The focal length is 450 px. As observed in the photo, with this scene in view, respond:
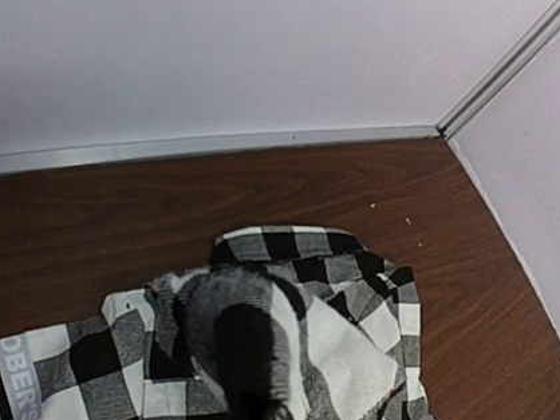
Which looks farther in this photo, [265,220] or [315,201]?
[315,201]

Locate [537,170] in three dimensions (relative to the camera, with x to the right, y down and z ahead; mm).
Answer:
(434, -63, 673)

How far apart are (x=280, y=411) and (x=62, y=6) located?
326 mm

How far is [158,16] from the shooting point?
1.117 ft

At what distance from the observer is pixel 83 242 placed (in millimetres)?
361

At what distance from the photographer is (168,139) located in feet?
1.572

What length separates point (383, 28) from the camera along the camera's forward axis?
482mm

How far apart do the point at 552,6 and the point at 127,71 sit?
63.8 centimetres

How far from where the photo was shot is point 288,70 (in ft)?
1.569

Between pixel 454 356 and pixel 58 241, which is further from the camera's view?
pixel 454 356

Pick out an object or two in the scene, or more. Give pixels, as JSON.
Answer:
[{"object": "cloth", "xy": [259, 343]}]

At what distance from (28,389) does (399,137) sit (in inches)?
24.02

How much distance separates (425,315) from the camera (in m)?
0.502

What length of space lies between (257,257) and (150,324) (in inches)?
4.98

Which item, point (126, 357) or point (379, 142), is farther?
point (379, 142)

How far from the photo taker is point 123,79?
38.3 centimetres

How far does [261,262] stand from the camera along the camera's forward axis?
0.416m

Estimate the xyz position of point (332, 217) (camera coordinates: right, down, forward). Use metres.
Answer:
(0.061, 0.009, 0.517)
